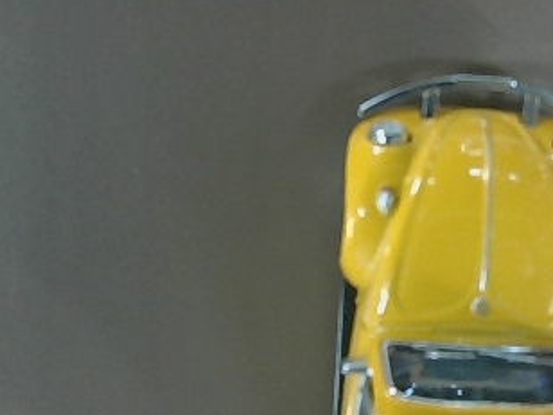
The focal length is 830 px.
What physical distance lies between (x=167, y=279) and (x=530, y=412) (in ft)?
0.250

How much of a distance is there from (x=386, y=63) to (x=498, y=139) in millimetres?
30

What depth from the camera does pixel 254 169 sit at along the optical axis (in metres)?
0.163

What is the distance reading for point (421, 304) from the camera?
0.132m

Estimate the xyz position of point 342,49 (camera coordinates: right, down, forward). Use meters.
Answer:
(0.012, -0.030, 0.157)

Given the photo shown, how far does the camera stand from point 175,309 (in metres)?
0.170

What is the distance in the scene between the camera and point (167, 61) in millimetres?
159

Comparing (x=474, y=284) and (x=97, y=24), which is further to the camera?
(x=97, y=24)

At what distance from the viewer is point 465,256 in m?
0.132

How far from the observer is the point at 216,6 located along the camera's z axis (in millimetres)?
156

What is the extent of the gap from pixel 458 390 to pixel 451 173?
0.116 ft

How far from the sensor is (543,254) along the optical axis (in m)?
0.132

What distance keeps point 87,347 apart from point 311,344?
0.146 feet

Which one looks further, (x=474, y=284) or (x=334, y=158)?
(x=334, y=158)

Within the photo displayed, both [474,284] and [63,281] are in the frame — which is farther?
[63,281]

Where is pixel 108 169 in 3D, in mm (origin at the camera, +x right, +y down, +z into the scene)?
(-31, -7, 164)

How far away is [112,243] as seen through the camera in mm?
167

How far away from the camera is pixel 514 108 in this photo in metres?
0.157

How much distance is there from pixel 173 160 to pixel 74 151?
0.018 m

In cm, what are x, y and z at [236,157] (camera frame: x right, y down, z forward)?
(-0.8, -1.0, 16.2)

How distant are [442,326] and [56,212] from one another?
79mm
